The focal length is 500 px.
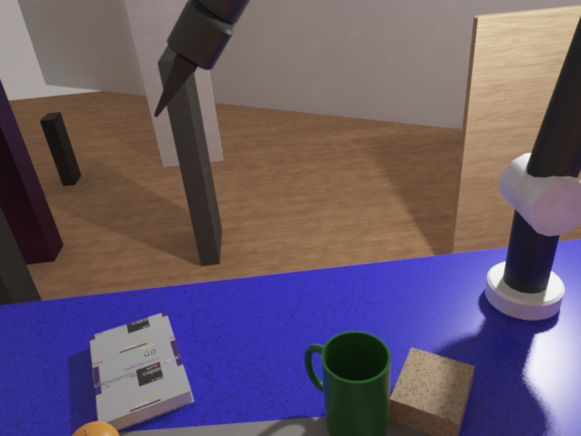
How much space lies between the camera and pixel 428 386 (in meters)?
0.609

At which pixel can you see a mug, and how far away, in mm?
(354, 397), 540 mm

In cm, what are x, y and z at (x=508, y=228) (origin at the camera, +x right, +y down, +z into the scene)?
(83.3, 4.0, 191.4)

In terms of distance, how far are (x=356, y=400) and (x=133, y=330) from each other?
378 millimetres

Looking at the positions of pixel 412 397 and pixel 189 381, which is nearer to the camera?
pixel 412 397

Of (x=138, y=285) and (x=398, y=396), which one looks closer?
(x=398, y=396)

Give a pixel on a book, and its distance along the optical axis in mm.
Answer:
(138, 372), 686 mm

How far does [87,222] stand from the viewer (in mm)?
2656

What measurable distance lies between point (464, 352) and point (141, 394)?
17.36 inches

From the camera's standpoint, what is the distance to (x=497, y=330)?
73.0 centimetres

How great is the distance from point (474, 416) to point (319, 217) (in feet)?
6.289

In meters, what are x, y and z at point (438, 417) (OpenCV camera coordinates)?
(0.169, 0.228, 0.574)

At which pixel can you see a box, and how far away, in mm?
[431,393], 600 mm

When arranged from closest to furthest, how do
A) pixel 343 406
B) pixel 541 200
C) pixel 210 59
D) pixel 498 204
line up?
1. pixel 210 59
2. pixel 343 406
3. pixel 541 200
4. pixel 498 204

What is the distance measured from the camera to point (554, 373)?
2.156 ft

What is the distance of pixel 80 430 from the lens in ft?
1.889

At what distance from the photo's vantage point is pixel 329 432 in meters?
0.606

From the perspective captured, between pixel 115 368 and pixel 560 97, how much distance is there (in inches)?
26.70

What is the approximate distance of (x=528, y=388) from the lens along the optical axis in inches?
25.21

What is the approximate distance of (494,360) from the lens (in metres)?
0.684
